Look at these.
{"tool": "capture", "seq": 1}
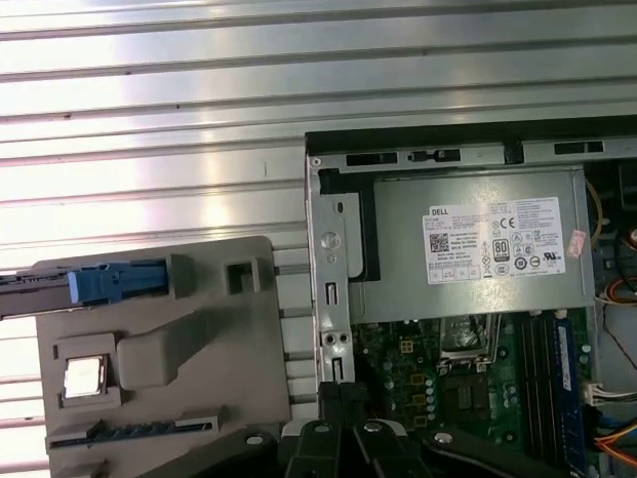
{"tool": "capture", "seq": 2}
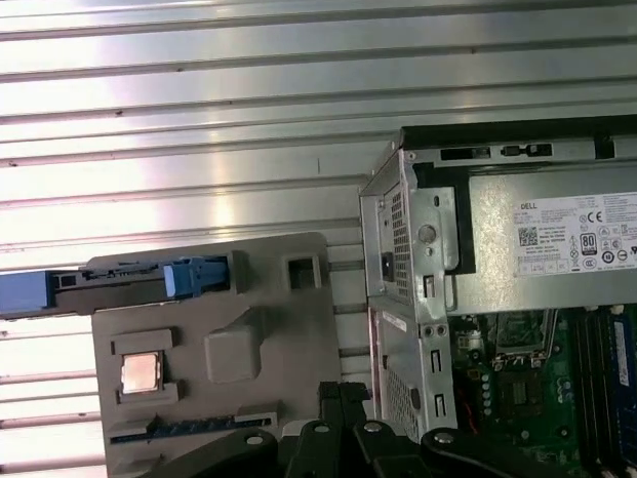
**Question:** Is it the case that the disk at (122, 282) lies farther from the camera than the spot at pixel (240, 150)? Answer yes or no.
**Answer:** no

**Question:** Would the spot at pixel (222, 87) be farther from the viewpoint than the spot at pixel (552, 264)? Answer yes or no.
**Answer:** yes

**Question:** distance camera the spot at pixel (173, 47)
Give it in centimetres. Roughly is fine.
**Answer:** The spot at pixel (173, 47) is at a depth of 39 cm.

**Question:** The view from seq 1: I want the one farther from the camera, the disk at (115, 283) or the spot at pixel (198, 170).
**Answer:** Given the disk at (115, 283) and the spot at pixel (198, 170), the farther one from the lens is the spot at pixel (198, 170).

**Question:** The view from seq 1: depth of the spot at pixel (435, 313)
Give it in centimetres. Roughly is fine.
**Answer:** The distance between the lens and the spot at pixel (435, 313) is 22 cm.

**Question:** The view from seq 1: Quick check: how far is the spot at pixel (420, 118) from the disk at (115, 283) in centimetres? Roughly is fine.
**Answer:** Measured in 3D, the distance from the spot at pixel (420, 118) to the disk at (115, 283) is 30 cm.

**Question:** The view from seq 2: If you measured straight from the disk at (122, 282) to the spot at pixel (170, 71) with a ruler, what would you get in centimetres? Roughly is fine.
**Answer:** The distance of the disk at (122, 282) from the spot at pixel (170, 71) is about 25 cm.

